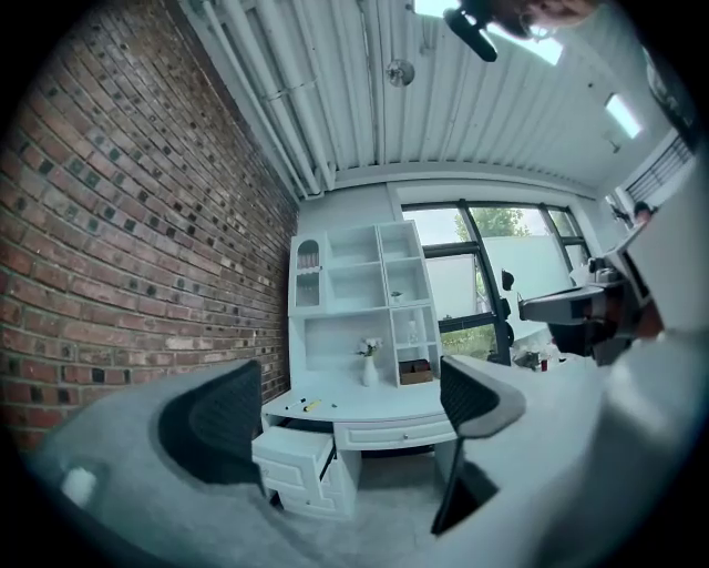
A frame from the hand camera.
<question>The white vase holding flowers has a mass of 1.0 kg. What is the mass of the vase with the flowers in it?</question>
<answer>The vase has a mass of 1.0 kg.</answer>
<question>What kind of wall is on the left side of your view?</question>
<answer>A brick wall.</answer>
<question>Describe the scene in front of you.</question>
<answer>You're facing a white desk with a hutch of shelves above it, and one of its drawers on the left is pulled open. A white vase of flowers, a brown box and a few small pen-like items are on the desk. There is a brick wall to the left, large dark-framed windows to the right and a corrugated ceiling above.</answer>
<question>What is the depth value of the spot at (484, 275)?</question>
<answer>Somewhere near 1.62 m.</answer>
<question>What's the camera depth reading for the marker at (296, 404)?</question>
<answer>Depth: 0.73 m.</answer>
